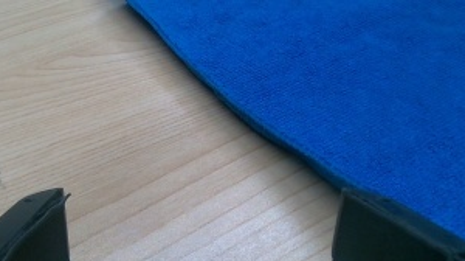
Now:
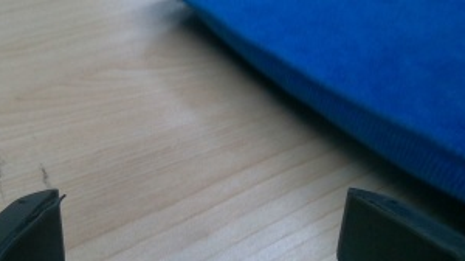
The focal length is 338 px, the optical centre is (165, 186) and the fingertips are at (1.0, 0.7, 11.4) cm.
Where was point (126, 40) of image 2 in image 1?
[85, 26]
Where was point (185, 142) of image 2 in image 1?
[141, 129]
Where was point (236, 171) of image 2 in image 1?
[193, 158]
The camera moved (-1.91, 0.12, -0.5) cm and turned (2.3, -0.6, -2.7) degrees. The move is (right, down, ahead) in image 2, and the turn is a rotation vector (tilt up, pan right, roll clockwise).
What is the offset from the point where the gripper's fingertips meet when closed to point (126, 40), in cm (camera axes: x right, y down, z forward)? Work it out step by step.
Same point in image 1: (85, 26)
Lens distortion: small
Corrected for the turn = (85, 26) rotated by (-2.3, 0.6, 2.7) degrees = (97, 39)
Shift in x = 97 - 126 = -29 px
Pixels from centre = 97 - 165 = -68 px
Depth = (focal length * move right - pixels from centre * move ahead) / shift = (338 * (-1.91) - (-68) * (-0.5)) / (-29) = (-645.58 - 34) / (-29) = -679.58 / (-29) = 23.4 cm
Right of the camera = (x - centre x) * depth / focal length = (126 - 165) * 23.4 / 338 = -2.7 cm
Down from the camera = (y - centre y) * depth / focal length = (40 - 186) * 23.4 / 338 = -10.1 cm
From the fingertips = (right, down, depth) - fingertips = (-2.7, -10.1, 23.4) - (1.0, 0.7, 11.4) = (-3.7, -10.8, 12.0) cm
Between the fingers? no
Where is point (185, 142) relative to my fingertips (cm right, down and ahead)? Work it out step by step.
Same point in image 1: (141, 129)
Lens distortion: small
Corrected for the turn = (141, 129) rotated by (-2.3, 0.6, 2.7) degrees = (147, 142)
Shift in x = 147 - 185 = -38 px
Pixels from centre = 147 - 165 = -18 px
Depth = (focal length * move right - pixels from centre * move ahead) / shift = (338 * (-1.91) - (-18) * (-0.5)) / (-38) = (-645.58 - 9) / (-38) = -654.58 / (-38) = 17.2 cm
Right of the camera = (x - centre x) * depth / focal length = (185 - 165) * 17.2 / 338 = 1.0 cm
Down from the camera = (y - centre y) * depth / focal length = (142 - 186) * 17.2 / 338 = -2.2 cm
From the fingertips = (right, down, depth) - fingertips = (1.0, -2.2, 17.2) - (1.0, 0.7, 11.4) = (0.0, -2.9, 5.8) cm
Between the fingers? no
